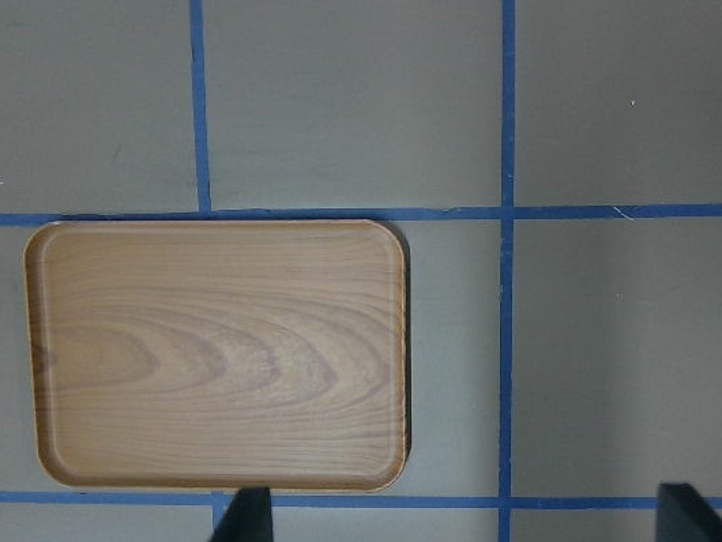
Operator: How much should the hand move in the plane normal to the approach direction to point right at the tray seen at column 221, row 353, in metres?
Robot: 0.172 metres to the left, then 0.049 metres down.
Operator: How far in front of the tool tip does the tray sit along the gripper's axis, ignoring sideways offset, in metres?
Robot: 0.359 metres.
